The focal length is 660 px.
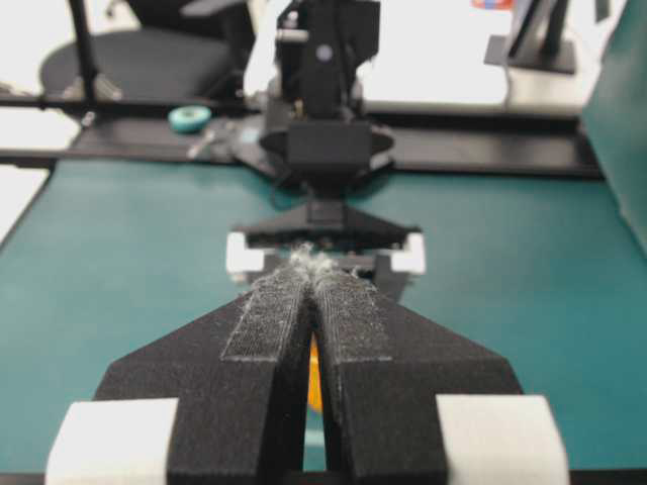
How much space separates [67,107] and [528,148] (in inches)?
21.02

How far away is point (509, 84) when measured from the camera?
910 mm

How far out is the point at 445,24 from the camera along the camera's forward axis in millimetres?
1123

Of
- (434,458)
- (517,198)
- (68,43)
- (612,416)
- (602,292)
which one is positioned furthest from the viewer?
(68,43)

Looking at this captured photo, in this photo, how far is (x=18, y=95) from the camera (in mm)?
773

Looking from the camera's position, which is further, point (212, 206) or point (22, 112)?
point (22, 112)

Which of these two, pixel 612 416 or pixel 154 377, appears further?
pixel 612 416

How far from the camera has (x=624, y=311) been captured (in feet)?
1.682

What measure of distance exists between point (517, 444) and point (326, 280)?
66mm

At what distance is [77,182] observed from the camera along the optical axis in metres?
0.647

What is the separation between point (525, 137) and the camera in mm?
758

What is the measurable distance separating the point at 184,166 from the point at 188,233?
0.136 metres

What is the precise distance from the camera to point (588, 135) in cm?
73.0

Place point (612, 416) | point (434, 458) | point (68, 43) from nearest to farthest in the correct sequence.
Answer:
point (434, 458)
point (612, 416)
point (68, 43)

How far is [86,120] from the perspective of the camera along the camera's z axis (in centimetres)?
75.4

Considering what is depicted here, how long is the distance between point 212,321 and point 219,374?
2.4cm

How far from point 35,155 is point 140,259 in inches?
8.73

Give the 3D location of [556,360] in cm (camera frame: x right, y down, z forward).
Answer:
(16.6, 7.6, 46.0)

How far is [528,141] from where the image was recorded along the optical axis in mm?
750

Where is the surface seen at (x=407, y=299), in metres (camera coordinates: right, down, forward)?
(0.069, 0.037, 0.510)

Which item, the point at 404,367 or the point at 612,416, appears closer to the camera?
the point at 404,367

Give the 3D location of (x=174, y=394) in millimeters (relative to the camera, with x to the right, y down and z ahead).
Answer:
(-19, 18, 85)

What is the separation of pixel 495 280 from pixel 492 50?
1.946ft
